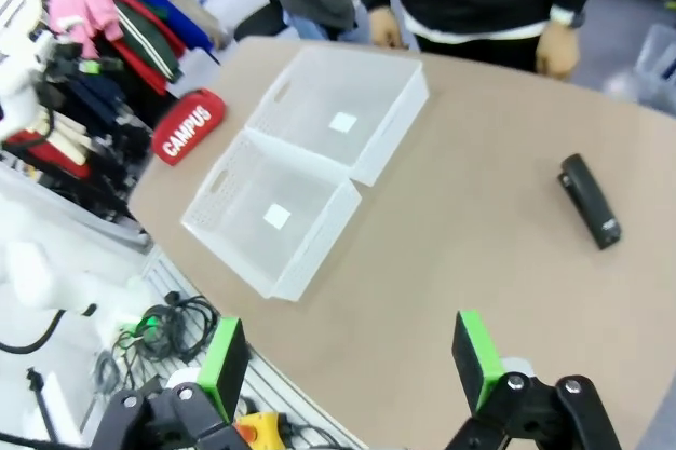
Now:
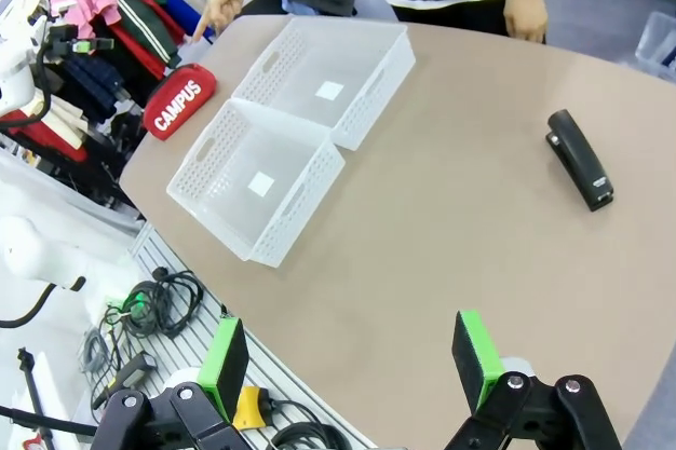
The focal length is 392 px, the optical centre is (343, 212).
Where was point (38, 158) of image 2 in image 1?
[39, 172]
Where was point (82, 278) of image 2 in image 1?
[94, 306]
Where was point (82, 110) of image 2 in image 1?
[85, 126]
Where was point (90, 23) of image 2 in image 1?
[91, 39]
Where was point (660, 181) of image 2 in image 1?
[664, 220]
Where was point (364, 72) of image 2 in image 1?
[377, 105]
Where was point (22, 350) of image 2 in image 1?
[30, 370]
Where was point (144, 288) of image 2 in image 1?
[156, 312]
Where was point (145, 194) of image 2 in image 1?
[157, 222]
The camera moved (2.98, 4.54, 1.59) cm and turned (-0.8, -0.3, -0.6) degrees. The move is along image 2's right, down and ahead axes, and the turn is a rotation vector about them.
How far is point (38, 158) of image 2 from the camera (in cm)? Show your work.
Match in image 1: (39, 172)
Lens distortion: too large to triangulate
Depth ≈ 203.6 cm
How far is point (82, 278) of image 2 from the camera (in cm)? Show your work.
Match in image 1: (94, 306)
Lens distortion: too large to triangulate
Depth ≈ 81.7 cm
